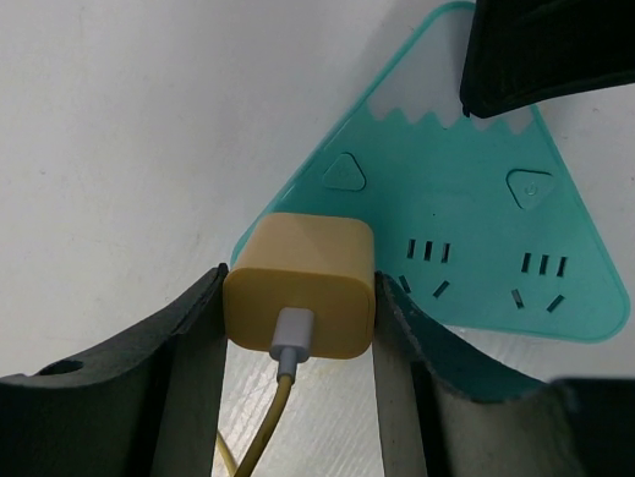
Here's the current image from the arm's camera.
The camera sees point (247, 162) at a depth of 0.217 m.
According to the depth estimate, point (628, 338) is 0.202 m from the camera.
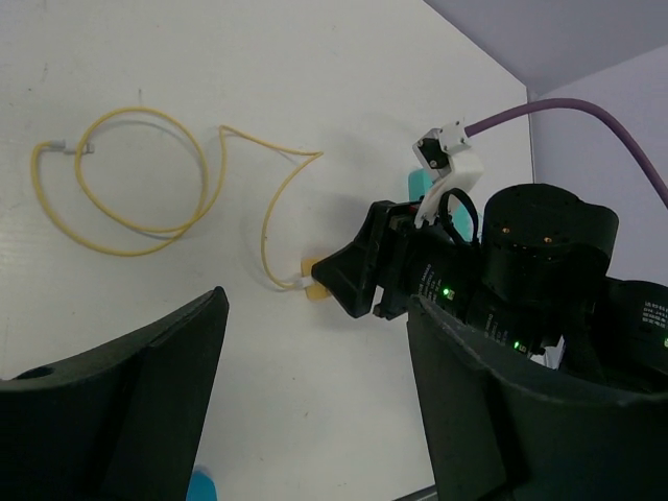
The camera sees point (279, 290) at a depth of 0.401 m.
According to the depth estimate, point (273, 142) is 0.416 m from the camera.
